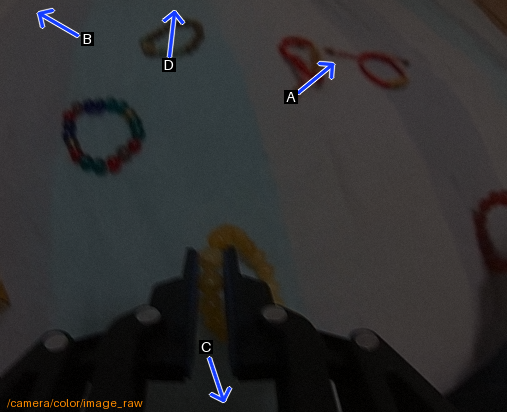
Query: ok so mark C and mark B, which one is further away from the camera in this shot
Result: mark B
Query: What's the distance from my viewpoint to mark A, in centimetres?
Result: 26.5
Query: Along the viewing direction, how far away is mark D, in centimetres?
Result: 27.3
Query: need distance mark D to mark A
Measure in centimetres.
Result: 18.4
